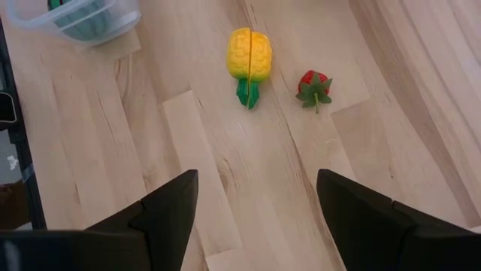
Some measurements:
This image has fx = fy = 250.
Operator: In image terms, is the needed movement of the small strawberry at 314,83 to the left or to the right to align it with the gripper?
A. right B. left
Robot: B
Operator: what's the camera-frame offset from the small strawberry at 314,83 to the yellow fruit at 249,51 (left/right, up/down, forward/back)?
A. left by 2.5 inches / down by 1.3 inches / forward by 0.0 inches B. right by 2.5 inches / up by 1.3 inches / forward by 0.0 inches C. left by 2.5 inches / up by 1.3 inches / forward by 0.0 inches D. right by 2.5 inches / down by 1.3 inches / forward by 0.0 inches
Robot: C
